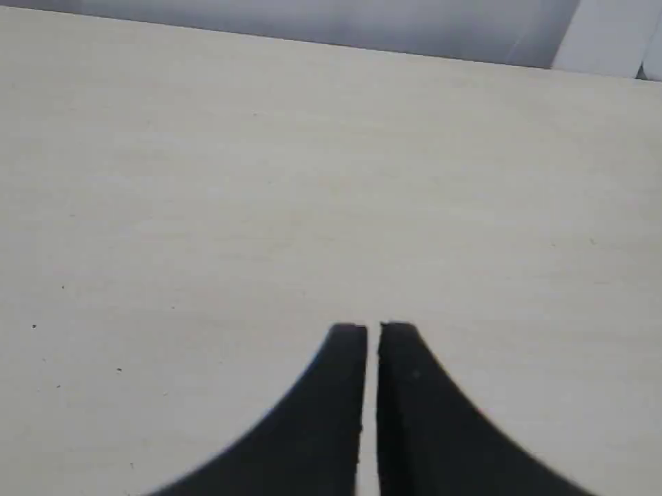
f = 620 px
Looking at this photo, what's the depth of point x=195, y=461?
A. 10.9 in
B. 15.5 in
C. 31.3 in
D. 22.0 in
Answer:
A.
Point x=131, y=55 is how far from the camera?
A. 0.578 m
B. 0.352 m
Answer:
A.
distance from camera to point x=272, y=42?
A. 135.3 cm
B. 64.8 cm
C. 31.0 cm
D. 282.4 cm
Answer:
B.
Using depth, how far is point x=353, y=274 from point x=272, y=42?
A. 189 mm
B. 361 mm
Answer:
B.
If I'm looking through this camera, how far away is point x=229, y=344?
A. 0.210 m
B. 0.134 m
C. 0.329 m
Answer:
C.
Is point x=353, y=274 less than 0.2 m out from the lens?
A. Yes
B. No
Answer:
B.
